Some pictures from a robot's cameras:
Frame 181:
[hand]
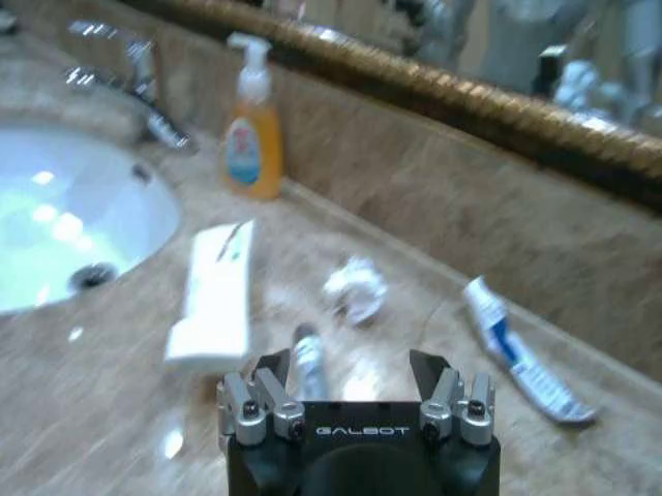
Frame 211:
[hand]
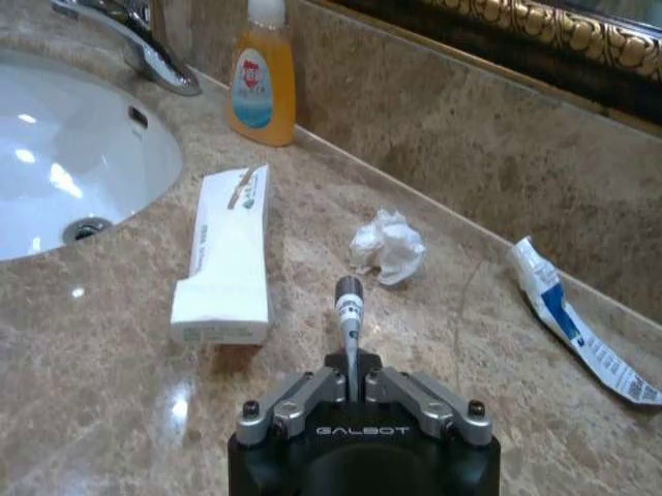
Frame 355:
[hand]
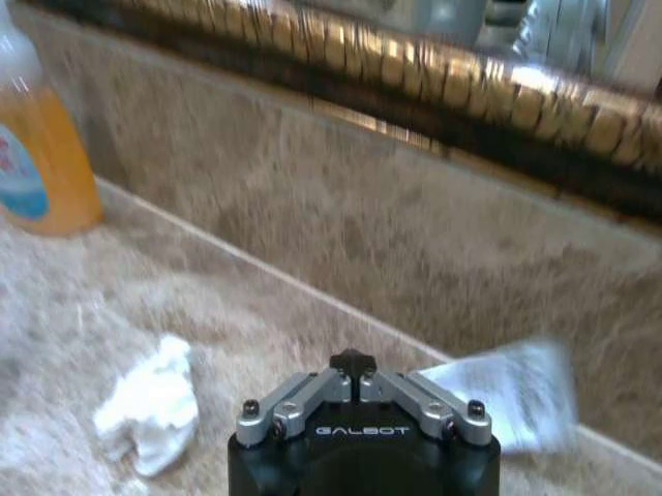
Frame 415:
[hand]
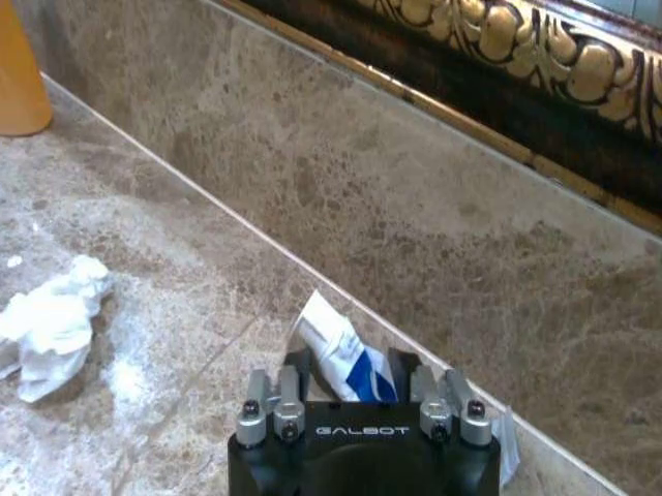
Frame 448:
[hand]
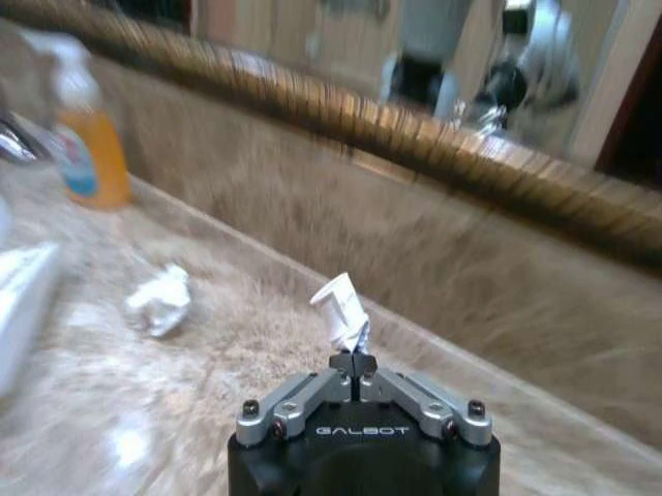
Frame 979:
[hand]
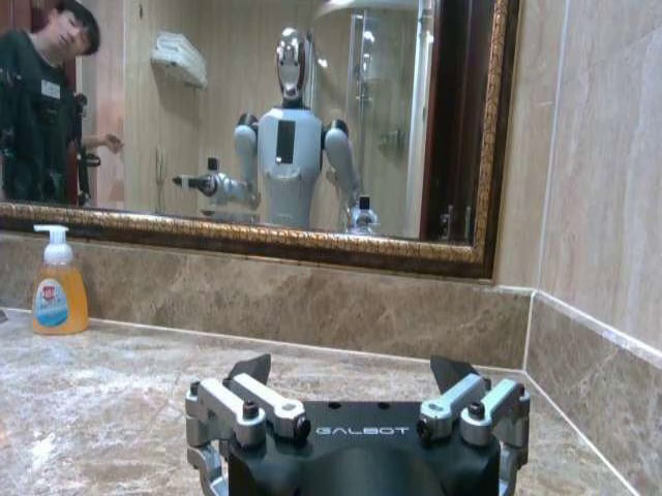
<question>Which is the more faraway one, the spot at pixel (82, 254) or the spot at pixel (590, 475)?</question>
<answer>the spot at pixel (82, 254)</answer>
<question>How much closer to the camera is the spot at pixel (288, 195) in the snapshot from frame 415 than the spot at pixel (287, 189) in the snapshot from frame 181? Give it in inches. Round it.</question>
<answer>11 in</answer>
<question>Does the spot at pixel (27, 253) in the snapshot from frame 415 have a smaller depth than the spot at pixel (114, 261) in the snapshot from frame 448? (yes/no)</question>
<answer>yes</answer>
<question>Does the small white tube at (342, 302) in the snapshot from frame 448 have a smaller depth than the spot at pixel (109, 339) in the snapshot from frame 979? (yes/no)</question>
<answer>yes</answer>
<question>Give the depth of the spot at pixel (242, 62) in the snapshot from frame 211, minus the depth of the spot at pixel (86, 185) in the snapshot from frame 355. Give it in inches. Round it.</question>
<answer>3 in</answer>
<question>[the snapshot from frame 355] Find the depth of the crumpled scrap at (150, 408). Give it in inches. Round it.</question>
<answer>about 8 in</answer>
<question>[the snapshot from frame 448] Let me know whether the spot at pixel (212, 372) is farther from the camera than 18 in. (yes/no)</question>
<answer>no</answer>
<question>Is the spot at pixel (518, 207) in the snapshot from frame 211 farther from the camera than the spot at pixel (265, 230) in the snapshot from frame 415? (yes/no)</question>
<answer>yes</answer>
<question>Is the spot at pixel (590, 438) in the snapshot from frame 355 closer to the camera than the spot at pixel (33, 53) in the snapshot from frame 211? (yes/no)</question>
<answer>yes</answer>
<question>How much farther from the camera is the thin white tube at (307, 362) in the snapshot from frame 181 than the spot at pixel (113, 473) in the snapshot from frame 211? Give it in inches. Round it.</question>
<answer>4 in</answer>
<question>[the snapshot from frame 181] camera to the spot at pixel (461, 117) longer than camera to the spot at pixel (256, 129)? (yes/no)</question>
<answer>no</answer>
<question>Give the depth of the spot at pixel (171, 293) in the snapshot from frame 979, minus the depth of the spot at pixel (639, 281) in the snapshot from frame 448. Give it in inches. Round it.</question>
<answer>16 in</answer>
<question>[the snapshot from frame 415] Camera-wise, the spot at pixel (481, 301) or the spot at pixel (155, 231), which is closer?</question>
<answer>the spot at pixel (481, 301)</answer>
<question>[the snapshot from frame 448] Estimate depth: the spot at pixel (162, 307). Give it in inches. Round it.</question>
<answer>about 13 in</answer>
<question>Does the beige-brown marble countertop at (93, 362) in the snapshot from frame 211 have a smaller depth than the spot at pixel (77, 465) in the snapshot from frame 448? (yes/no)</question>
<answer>yes</answer>
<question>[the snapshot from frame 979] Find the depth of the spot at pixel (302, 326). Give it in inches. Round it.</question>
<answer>about 27 in</answer>
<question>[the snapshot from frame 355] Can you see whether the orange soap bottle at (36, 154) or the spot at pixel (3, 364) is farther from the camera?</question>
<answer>the orange soap bottle at (36, 154)</answer>
